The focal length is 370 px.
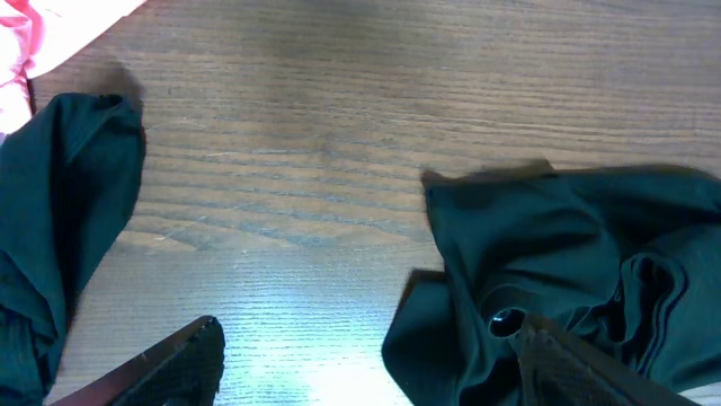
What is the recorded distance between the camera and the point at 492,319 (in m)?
0.26

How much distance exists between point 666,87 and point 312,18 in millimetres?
309

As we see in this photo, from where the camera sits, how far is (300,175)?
27.4 cm

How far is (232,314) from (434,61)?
24.6cm

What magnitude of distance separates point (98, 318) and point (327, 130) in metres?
0.21

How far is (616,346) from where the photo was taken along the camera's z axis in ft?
0.91

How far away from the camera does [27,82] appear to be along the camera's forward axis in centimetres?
24.5

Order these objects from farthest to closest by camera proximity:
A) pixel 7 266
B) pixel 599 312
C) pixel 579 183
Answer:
1. pixel 579 183
2. pixel 599 312
3. pixel 7 266

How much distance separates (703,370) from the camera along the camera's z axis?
0.959ft

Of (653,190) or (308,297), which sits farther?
(653,190)

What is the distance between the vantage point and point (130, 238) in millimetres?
258

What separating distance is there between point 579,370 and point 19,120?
33.0 cm

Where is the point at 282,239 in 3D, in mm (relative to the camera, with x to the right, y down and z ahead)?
(-61, 27, 273)

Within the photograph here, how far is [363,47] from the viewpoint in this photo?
0.28m

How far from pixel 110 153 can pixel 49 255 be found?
70 mm

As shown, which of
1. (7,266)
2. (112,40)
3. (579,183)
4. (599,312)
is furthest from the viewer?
(579,183)

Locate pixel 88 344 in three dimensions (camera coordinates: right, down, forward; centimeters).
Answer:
(-19.4, 9.9, 25.5)

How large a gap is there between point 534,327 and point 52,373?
312 millimetres

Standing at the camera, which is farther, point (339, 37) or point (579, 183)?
point (579, 183)

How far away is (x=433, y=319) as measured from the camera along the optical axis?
11.32 inches

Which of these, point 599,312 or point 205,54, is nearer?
point 205,54

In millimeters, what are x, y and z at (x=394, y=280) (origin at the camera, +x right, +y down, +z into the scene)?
(24, 60, 286)

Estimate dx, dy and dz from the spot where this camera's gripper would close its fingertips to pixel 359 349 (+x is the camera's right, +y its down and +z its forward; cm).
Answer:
(-0.2, 7.9, 18.8)

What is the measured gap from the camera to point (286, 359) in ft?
0.91

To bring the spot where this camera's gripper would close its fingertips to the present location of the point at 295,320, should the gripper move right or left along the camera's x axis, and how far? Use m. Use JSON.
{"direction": "left", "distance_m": 0.050}

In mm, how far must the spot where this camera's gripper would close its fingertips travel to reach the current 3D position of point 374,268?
190

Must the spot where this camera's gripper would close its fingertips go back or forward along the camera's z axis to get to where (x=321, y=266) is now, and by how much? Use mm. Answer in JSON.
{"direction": "forward", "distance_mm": 183}
